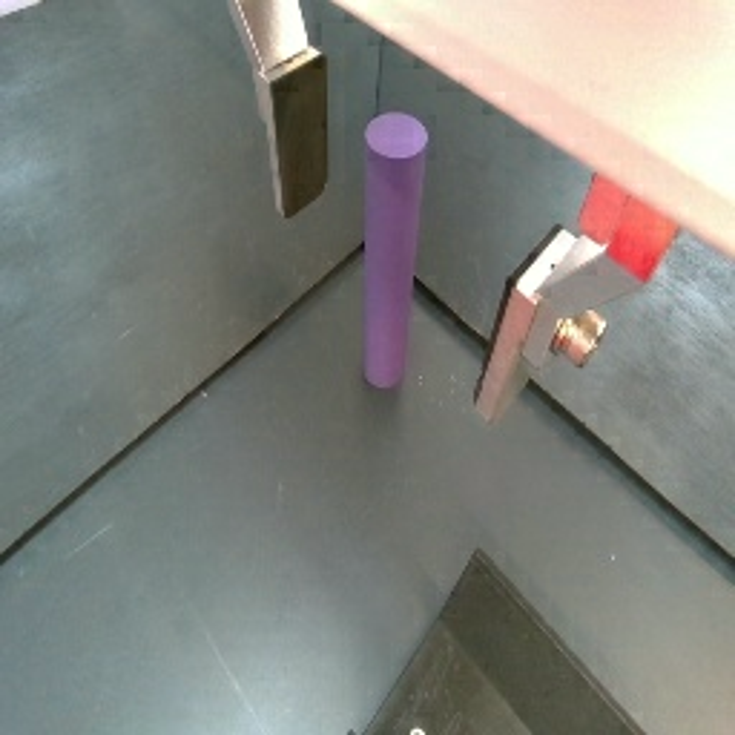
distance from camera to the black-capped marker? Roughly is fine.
Not visible.
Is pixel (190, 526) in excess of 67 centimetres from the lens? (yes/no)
No.
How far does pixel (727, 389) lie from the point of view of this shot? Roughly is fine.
28 centimetres.
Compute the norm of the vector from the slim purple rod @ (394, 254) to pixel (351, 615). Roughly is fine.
16 centimetres.
